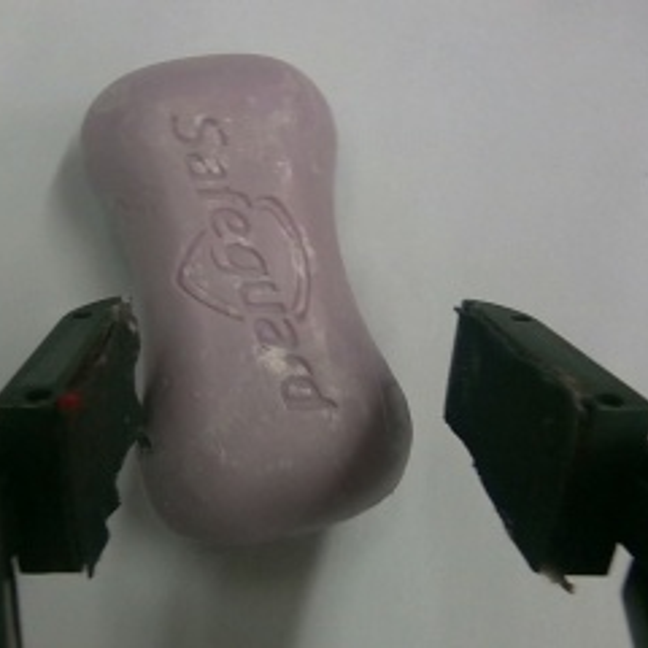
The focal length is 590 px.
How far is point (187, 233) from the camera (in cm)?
9.0
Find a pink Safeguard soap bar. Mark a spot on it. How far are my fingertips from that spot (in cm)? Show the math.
Where the fingertips would meet: pixel (290, 363), depth ≈ 11.4 cm
Pink Safeguard soap bar: pixel (276, 422), depth ≈ 8.7 cm
Forward = object depth - fingertip depth = 8.7 - 11.4 = -2.7 cm
Right of the fingertips ≈ -0.4 cm
Down from the fingertips ≈ 0.7 cm
Total distance = √(forward² + right² + down²) = √((-2.7)² + (-0.4)² + 0.7²) = 2.8 cm
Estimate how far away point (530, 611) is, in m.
0.13
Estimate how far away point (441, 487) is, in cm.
12.9
